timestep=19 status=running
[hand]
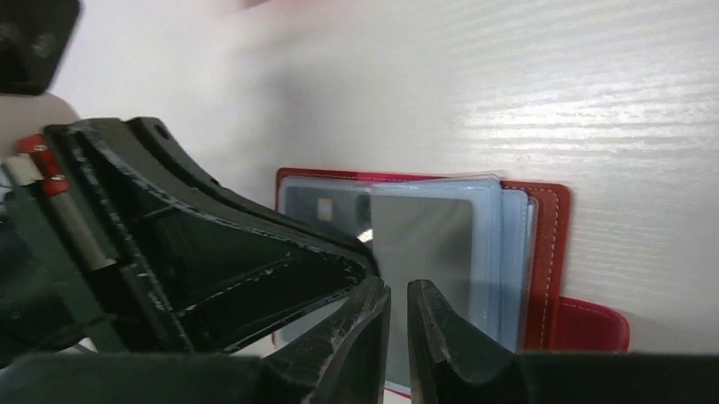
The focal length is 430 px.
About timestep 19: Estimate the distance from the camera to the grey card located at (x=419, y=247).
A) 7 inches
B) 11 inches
A
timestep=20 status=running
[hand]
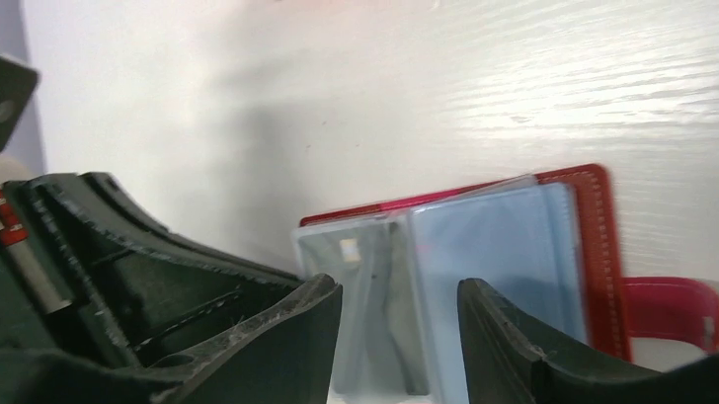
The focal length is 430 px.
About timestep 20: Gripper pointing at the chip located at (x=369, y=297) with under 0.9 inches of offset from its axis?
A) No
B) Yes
A
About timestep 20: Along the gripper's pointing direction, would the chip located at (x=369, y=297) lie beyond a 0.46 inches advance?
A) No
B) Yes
B
